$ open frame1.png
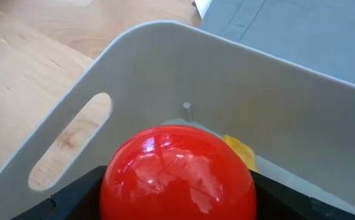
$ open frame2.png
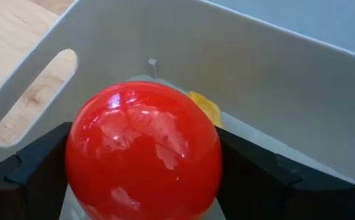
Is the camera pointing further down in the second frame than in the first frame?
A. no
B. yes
B
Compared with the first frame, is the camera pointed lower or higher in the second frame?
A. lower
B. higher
A
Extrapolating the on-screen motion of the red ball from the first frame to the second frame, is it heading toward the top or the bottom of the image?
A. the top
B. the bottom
A
